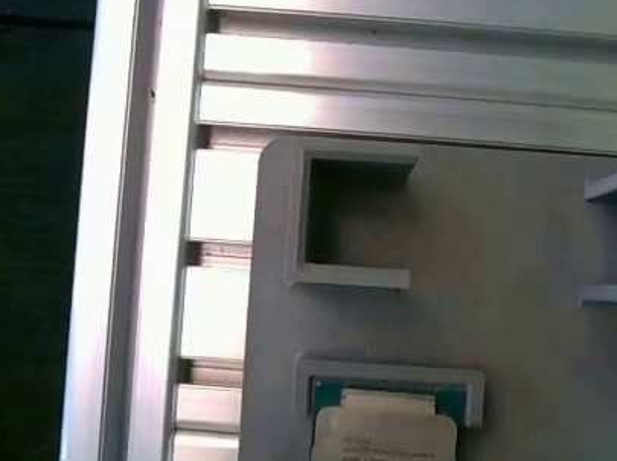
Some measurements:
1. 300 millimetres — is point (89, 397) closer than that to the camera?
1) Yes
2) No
1)
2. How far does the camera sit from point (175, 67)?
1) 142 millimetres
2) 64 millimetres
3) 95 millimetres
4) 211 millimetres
4)
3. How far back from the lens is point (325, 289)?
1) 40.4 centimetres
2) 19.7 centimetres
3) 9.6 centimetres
2)
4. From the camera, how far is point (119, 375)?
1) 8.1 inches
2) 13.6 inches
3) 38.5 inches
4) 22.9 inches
1)
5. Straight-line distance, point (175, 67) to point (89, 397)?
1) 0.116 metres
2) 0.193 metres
1)
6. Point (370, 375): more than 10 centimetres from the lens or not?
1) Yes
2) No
1)
